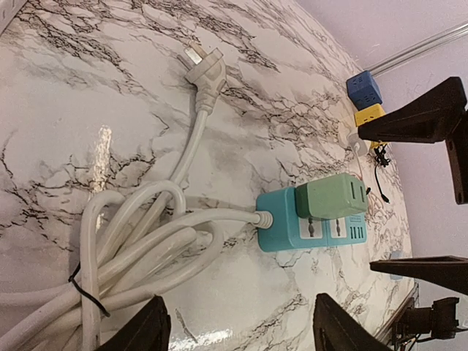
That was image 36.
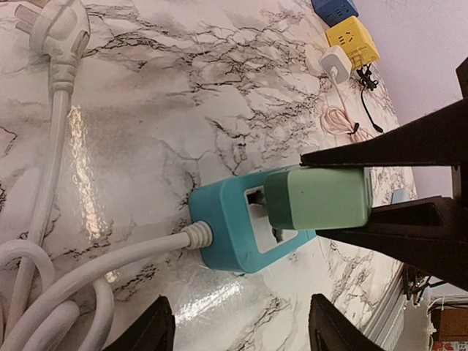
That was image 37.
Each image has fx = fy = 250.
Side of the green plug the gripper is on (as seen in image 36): left
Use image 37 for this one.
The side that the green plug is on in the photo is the right.
